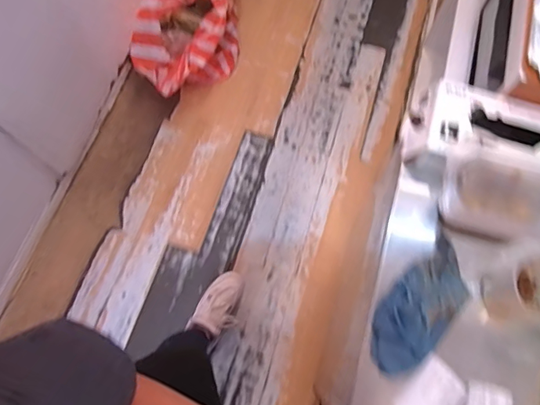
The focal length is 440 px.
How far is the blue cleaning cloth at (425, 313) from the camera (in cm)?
55.4
